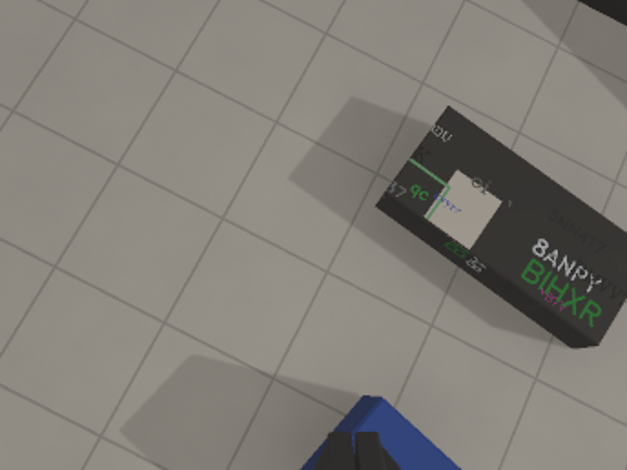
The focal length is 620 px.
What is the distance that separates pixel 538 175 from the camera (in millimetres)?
256

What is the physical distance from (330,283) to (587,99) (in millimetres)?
150

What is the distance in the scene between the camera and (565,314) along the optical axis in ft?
0.796

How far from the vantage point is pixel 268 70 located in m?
0.278

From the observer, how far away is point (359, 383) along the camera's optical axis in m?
0.249

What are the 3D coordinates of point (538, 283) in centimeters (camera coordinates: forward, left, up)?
(24.4, -8.9, -1.9)

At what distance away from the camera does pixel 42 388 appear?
0.236m

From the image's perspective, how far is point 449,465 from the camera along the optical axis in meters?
0.208

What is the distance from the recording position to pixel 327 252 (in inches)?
10.27

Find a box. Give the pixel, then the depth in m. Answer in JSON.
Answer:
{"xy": [516, 230], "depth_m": 0.249}

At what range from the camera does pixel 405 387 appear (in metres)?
0.251

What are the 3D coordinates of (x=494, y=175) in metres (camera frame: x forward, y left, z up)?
(0.254, -0.074, 0.024)
